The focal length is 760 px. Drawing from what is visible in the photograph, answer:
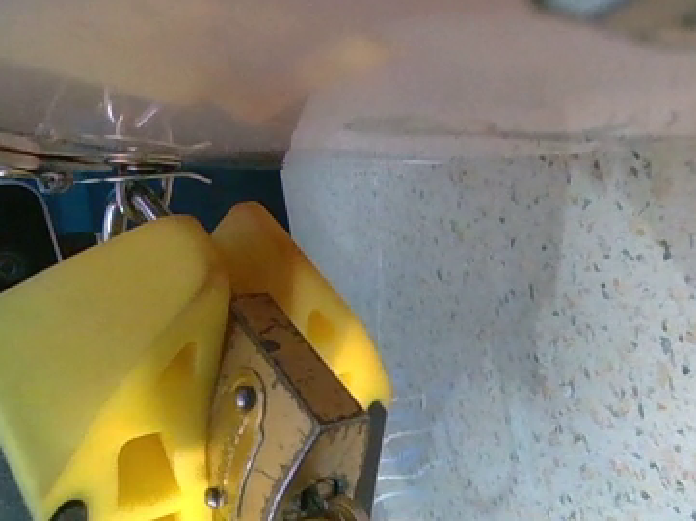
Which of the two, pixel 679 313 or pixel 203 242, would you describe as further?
pixel 679 313

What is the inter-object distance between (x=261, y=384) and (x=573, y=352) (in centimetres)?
10.0

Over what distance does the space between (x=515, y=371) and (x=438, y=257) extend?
0.06 m

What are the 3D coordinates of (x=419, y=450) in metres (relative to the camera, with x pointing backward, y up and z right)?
(-0.330, -0.084, 0.031)

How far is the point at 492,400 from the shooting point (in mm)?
229

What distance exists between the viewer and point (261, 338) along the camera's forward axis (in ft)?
0.33

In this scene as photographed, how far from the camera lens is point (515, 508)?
225 mm

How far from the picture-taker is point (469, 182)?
0.22 metres

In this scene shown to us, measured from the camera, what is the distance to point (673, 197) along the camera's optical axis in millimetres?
128

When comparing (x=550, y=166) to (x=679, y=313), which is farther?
(x=550, y=166)

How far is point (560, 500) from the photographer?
19.3 cm

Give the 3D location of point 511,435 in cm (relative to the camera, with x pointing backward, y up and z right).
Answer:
(-21.9, -5.1, 4.8)

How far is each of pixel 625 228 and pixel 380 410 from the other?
0.06 metres

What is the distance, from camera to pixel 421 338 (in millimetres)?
297

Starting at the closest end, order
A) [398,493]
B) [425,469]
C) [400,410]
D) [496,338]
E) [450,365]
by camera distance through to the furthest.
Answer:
[496,338] → [450,365] → [425,469] → [400,410] → [398,493]

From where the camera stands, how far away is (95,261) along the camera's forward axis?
101 mm
